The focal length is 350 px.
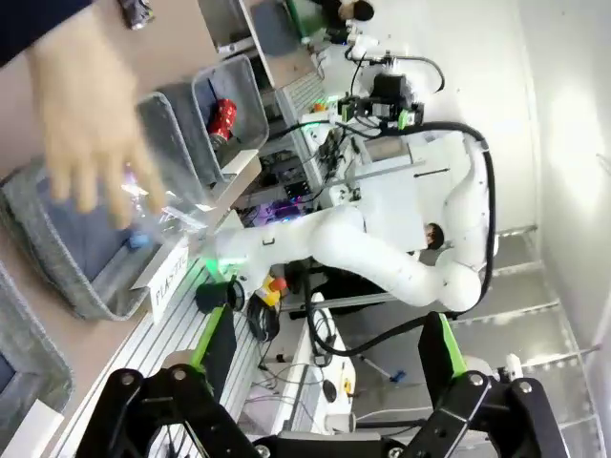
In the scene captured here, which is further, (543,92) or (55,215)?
(543,92)

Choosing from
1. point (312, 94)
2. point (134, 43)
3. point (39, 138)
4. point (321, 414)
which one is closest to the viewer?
point (39, 138)

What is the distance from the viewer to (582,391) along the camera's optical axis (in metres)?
2.221

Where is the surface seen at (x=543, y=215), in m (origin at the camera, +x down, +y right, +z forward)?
(-0.223, 2.808, 3.408)

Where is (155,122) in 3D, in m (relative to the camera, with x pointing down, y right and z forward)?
(-0.178, -0.240, 0.500)

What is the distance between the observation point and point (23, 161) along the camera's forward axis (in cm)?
34.0

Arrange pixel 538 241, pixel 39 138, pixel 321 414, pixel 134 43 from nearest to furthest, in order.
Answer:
pixel 39 138 < pixel 134 43 < pixel 321 414 < pixel 538 241

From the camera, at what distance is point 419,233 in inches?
81.23

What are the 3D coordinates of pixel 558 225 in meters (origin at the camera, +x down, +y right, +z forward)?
(-0.092, 2.765, 3.069)

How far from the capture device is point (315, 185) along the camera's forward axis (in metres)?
2.121

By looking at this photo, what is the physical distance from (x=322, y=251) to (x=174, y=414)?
73.2cm

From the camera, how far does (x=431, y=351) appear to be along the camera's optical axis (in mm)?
124

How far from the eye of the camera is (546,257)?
3423mm

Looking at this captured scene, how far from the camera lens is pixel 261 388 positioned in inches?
38.67

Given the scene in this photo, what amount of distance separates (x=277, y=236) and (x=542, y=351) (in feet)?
10.637

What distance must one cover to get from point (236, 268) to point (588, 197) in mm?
3190

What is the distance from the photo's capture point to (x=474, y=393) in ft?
0.280

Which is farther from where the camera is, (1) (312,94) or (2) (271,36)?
(1) (312,94)

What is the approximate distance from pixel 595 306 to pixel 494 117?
2.212 metres

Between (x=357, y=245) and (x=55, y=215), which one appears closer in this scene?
(x=55, y=215)

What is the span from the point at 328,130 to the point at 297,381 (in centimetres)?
149.1

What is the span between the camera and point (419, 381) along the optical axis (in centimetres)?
281.6

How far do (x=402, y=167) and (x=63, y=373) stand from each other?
6.222ft
